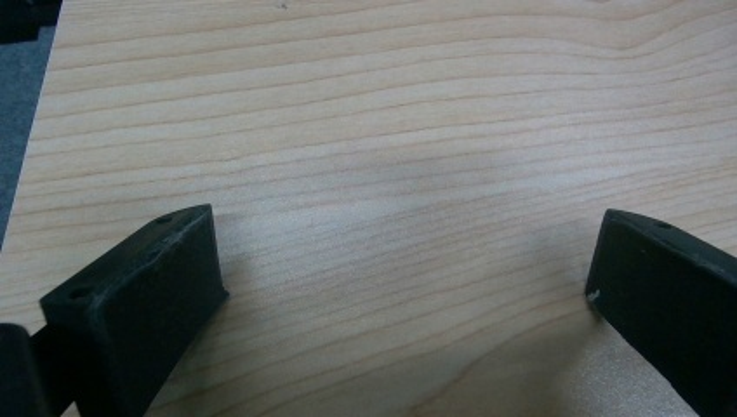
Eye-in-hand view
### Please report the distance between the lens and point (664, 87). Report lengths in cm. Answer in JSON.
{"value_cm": 12.4}

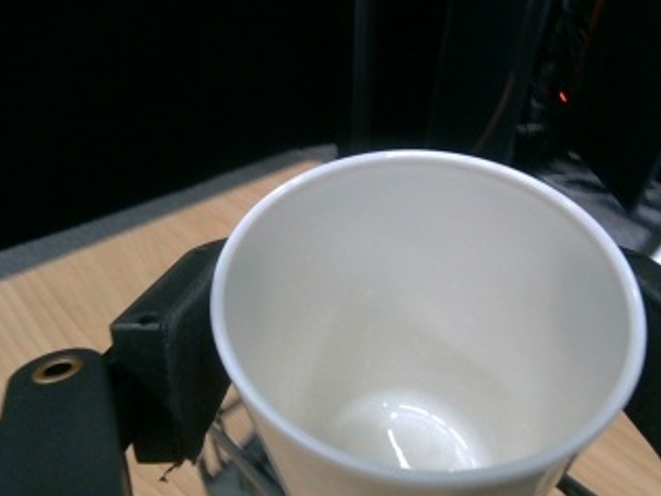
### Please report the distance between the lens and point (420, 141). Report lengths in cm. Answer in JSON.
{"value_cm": 157.7}

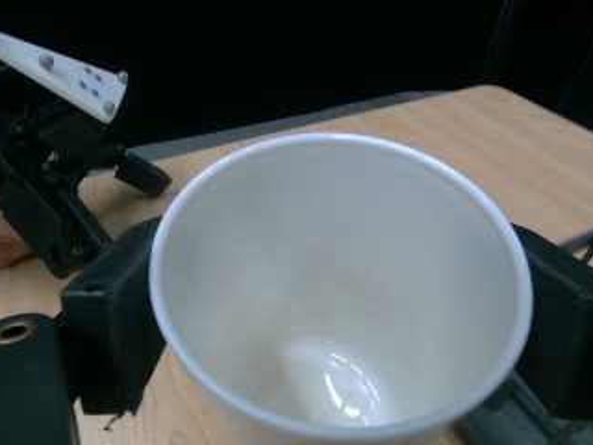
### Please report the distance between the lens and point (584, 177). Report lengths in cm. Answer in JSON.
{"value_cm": 37.3}

